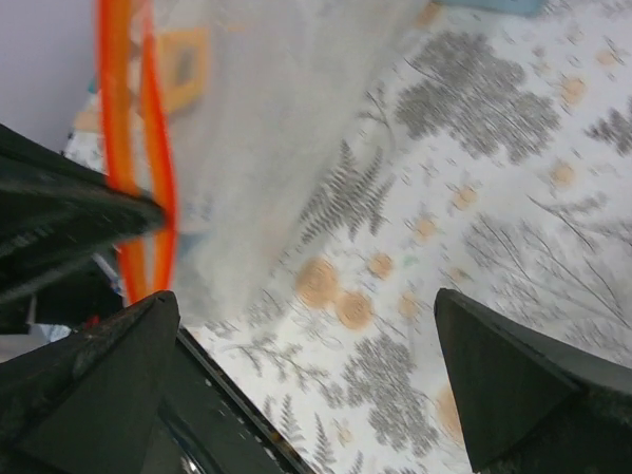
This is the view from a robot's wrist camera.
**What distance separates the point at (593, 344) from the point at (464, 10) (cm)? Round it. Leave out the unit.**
26

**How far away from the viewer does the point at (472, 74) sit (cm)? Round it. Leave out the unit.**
34

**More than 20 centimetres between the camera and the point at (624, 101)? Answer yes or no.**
yes

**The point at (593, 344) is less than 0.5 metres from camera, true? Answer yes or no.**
yes

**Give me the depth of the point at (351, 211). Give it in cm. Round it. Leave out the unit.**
37

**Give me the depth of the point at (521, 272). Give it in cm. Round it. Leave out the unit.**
29

